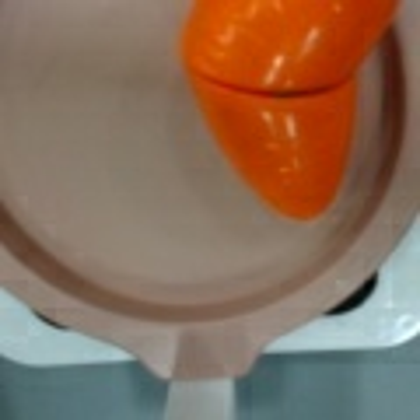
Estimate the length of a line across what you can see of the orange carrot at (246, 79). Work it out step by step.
Real span ≈ 3.7 cm
Endpoints: (182, 59), (356, 113)
Apparent span = √((356 − 182)² + (113 − 59)²) = 182 px
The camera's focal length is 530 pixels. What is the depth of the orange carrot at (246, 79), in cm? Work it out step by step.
Depth = focal length × real span ÷ apparent span = 530 × 3.7 ÷ 182 = 10.8 cm
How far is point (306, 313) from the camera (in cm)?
15.0
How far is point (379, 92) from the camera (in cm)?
13.0
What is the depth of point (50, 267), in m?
0.153
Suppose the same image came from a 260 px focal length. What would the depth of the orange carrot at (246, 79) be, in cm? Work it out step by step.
Depth = focal length × real span ÷ apparent span = 260 × 3.7 ÷ 182 = 5.3 cm
